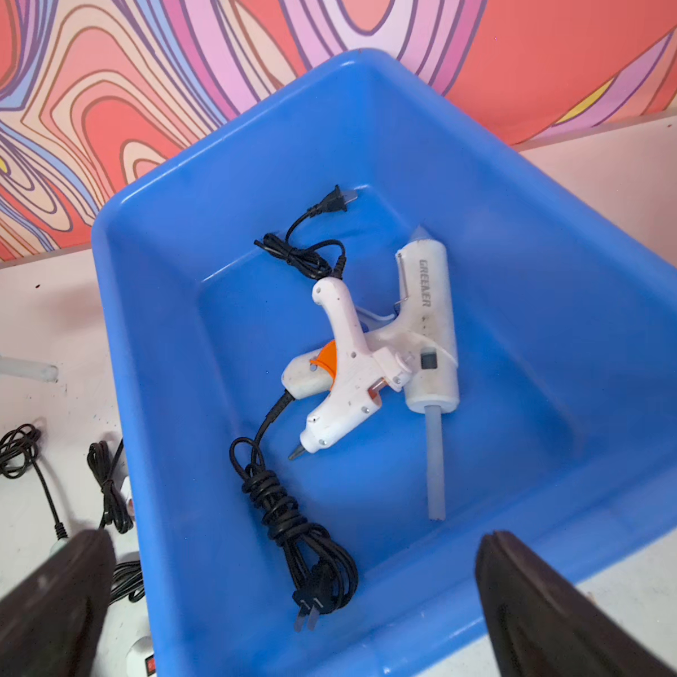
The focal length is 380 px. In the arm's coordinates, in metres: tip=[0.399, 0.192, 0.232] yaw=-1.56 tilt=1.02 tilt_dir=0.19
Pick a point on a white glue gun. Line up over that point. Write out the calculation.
White glue gun: pixel (404, 356)
Where the gripper would land: (386, 570)
Gap right in the image ~ 0.032 m
Gap up in the image ~ 0.135 m
Image right, in the arm's axes = (cos(yaw), sin(yaw)) = (cos(-1.56), sin(-1.56)) = (0.011, -1.000)
Image up, in the arm's axes = (-sin(yaw), cos(yaw)) = (1.000, 0.011)
Move = gap right * image right + gap up * image up = 0.032 * (0.011, -1.000) + 0.135 * (1.000, 0.011) = (0.135, -0.031) m
Goal = tip + move = (0.399, 0.192) + (0.135, -0.031) = (0.534, 0.161) m
Length of the move = sqrt(0.135**2 + (-0.031)**2) = 0.139 m
Lined up to begin with (within 0.02 m)? 0.139 >= 0.02, so no
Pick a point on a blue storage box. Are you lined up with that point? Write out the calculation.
Blue storage box: pixel (633, 403)
Where the gripper would land: (386, 570)
Gap right in the image ~ 0.160 m
Gap up in the image ~ 0.081 m
Image right, in the arm's axes = (cos(yaw), sin(yaw)) = (cos(-1.56), sin(-1.56)) = (0.011, -1.000)
Image up, in the arm's axes = (-sin(yaw), cos(yaw)) = (1.000, 0.011)
Move = gap right * image right + gap up * image up = 0.160 * (0.011, -1.000) + 0.081 * (1.000, 0.011) = (0.083, -0.159) m
Goal = tip + move = (0.399, 0.192) + (0.083, -0.159) = (0.482, 0.033) m
Length of the move = sqrt(0.083**2 + (-0.159)**2) = 0.179 m
Lined up (within 0.02 m)? 0.179 >= 0.02, so no
